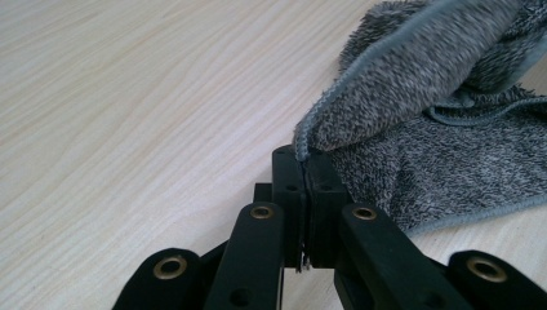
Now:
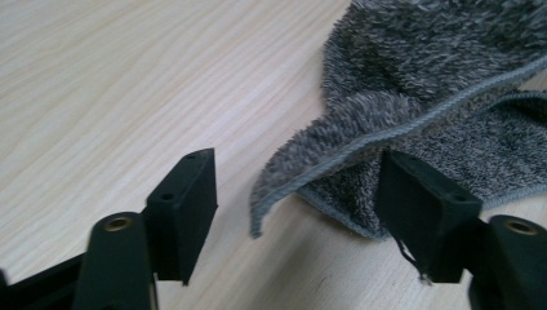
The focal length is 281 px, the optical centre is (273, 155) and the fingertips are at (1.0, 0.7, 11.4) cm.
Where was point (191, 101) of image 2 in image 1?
[213, 112]
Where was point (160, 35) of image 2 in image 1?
[186, 52]
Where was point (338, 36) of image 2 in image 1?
[354, 47]
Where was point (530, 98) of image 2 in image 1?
[546, 103]
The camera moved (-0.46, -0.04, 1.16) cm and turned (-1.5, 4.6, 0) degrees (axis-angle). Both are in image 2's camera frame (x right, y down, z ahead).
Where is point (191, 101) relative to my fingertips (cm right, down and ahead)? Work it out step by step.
In image 1: (213, 112)
Lens distortion: small
Without the rotation = (213, 112) rotated by (1.5, -4.6, 0) degrees = (189, 103)
Shift in x = 189 - 191 = -2 px, too small to triangulate
Depth ≈ 18.7 cm
Right of the camera = (x - centre x) × depth / focal length = (191 - 273) × 18.7 / 281 = -5.5 cm
Down from the camera = (y - centre y) × depth / focal length = (101 - 155) × 18.7 / 281 = -3.6 cm
From the fingertips = (right, down, depth) - fingertips = (-5.5, -3.6, 18.7) - (1.0, 0.7, 11.4) = (-6.5, -4.3, 7.3) cm
If I closed now, would that point be between the fingertips? no
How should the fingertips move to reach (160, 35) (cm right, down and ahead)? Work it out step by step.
In image 1: (186, 52)
Lens distortion: small
Without the rotation = (186, 52) rotated by (1.5, -4.6, 0) degrees = (160, 40)
Shift in y = 40 - 35 = 5 px, too small to triangulate
Depth ≈ 21.5 cm
Right of the camera = (x - centre x) × depth / focal length = (160 - 273) × 21.5 / 281 = -8.6 cm
Down from the camera = (y - centre y) × depth / focal length = (35 - 155) × 21.5 / 281 = -9.2 cm
From the fingertips = (right, down, depth) - fingertips = (-8.6, -9.2, 21.5) - (1.0, 0.7, 11.4) = (-9.6, -9.9, 10.1) cm
If I closed now, would that point be between the fingertips? no
